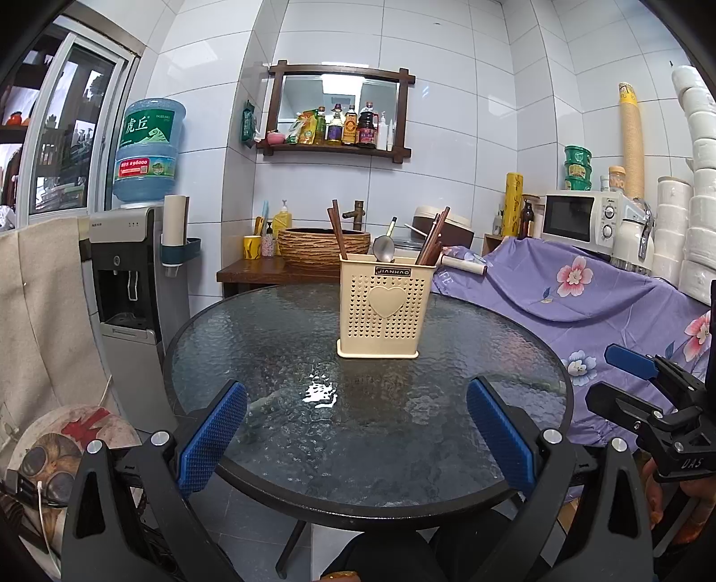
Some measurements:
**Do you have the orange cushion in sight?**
No

**Let's figure out how wide the cream utensil holder is. Round it. Answer in a sentence. Not visible? Then just say "n/a".**
For the cream utensil holder, the width is 5 inches.

**At which pixel can you see a metal spoon, and how far away, in inches? Not visible? Then just say "n/a".**
[383, 250], 16 inches

